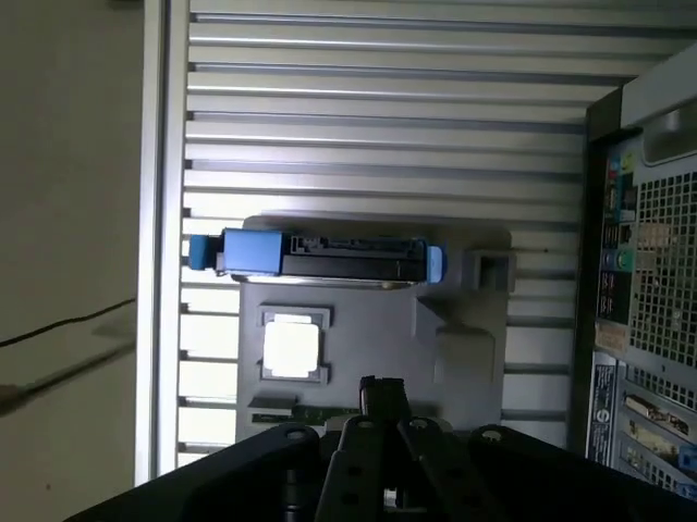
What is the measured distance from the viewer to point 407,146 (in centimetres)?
34.8

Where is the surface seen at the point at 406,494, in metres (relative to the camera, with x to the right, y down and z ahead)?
(0.014, 0.056, 0.103)

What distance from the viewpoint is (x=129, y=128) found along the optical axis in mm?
1148

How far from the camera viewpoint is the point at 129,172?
114.8cm

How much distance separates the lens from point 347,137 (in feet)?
1.145

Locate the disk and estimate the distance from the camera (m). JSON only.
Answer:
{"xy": [327, 256], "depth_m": 0.198}

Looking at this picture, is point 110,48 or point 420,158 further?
point 110,48

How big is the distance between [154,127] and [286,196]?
12.4 cm

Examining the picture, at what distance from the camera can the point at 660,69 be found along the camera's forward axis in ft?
0.824

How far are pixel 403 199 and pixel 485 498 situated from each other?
0.950 ft

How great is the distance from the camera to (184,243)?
13.94 inches

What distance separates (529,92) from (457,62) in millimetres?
64

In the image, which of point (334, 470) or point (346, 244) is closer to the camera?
point (334, 470)

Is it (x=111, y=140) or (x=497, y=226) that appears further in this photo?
(x=111, y=140)

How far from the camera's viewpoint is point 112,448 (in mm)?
1168

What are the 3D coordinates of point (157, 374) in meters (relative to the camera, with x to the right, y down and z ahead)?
(-0.165, 0.095, 0.361)

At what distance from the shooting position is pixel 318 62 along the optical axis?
348mm

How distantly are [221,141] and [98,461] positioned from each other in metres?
1.204
